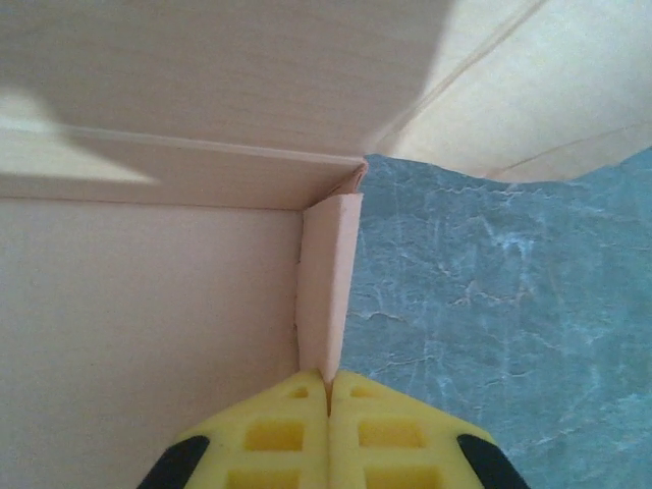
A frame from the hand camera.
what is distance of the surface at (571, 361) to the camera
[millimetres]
193 millimetres
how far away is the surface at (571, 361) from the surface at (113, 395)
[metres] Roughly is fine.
0.20 metres
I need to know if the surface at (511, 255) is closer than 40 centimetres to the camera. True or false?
True
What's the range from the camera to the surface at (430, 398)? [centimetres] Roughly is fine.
15 centimetres
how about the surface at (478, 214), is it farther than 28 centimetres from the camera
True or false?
False
